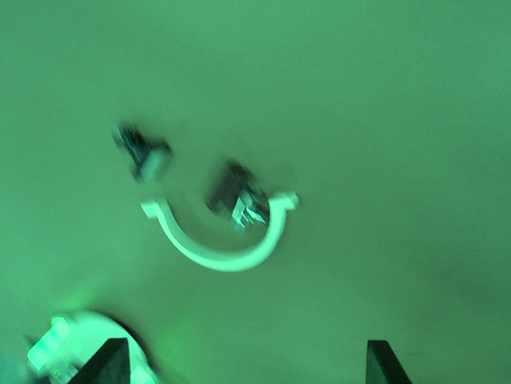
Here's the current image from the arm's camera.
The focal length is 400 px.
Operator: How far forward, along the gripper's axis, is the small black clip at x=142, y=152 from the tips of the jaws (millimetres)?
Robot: Roughly 320 millimeters.
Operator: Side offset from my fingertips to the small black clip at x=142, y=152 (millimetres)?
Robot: It comes to 144 millimeters to the left.
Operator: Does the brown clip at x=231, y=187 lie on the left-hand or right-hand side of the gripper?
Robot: Should be left.
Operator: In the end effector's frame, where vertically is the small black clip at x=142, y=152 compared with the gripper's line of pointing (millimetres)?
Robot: Should be 102 millimeters up.
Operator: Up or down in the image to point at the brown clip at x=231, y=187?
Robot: Up from the camera's view.
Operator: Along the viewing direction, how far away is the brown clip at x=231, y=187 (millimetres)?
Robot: Roughly 467 millimeters from the viewpoint.
